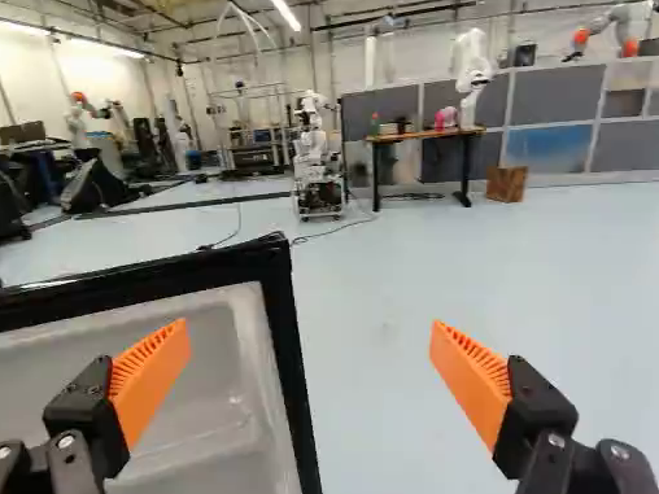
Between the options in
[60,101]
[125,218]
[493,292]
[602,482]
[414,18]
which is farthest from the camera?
[414,18]

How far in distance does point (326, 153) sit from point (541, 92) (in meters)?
2.319

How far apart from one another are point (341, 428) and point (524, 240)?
197.2 cm

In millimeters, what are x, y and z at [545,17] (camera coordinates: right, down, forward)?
(4381, -4663, 6546)

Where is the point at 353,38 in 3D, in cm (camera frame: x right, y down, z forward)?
(52.7, -466.7, 711.5)

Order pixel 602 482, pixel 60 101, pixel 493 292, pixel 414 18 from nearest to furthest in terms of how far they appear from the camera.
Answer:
pixel 602 482
pixel 493 292
pixel 60 101
pixel 414 18

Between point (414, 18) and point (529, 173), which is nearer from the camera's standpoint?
point (529, 173)

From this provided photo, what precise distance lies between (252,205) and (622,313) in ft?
11.899

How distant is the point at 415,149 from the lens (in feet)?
11.604

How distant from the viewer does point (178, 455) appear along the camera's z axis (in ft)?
0.910

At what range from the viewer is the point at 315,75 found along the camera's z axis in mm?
7372

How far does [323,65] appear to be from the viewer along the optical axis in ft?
24.025

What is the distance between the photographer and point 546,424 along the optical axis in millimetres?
114

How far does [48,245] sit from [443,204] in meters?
4.226

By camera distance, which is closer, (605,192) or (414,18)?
(605,192)

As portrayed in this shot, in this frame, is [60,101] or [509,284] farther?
[60,101]

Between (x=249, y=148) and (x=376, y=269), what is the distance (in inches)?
197.62

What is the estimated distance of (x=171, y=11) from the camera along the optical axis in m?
7.141

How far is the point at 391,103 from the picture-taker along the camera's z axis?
336.4 centimetres

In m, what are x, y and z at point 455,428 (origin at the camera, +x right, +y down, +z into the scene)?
(0.380, 0.550, 0.930)

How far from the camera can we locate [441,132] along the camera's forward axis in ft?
9.617

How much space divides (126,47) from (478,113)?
759.1 centimetres

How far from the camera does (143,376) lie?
0.127m
